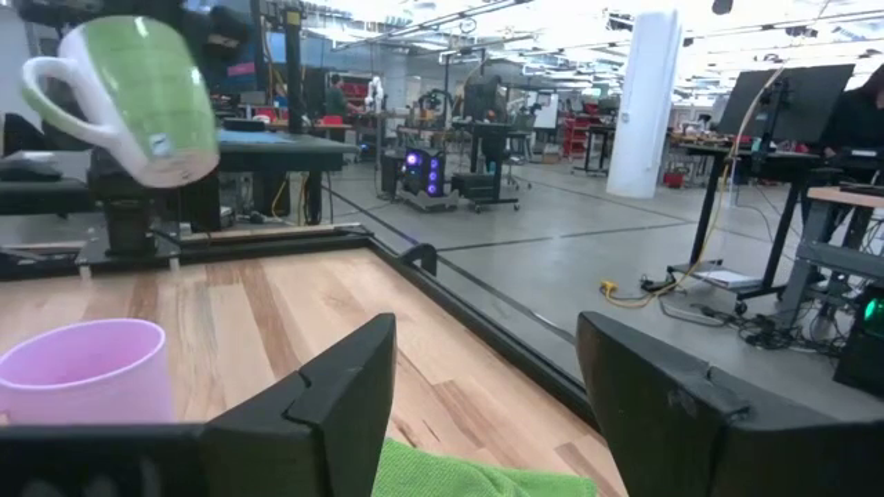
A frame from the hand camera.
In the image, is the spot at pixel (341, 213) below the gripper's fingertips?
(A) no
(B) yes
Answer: A
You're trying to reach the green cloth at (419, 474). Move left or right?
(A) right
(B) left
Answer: B
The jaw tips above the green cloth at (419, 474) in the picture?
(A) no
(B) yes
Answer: B
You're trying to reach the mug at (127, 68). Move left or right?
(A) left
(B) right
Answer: A
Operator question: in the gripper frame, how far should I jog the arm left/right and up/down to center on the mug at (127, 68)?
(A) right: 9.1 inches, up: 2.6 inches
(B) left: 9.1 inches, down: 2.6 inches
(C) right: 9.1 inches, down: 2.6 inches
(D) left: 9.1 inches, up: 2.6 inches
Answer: D
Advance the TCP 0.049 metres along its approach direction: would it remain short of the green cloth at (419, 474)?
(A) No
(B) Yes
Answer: B
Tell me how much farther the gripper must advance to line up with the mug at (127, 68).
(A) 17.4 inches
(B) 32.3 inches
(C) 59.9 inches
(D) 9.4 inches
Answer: D
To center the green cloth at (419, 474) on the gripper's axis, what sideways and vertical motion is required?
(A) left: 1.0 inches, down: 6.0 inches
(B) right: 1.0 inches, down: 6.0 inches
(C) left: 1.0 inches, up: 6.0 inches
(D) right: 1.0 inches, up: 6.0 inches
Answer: A
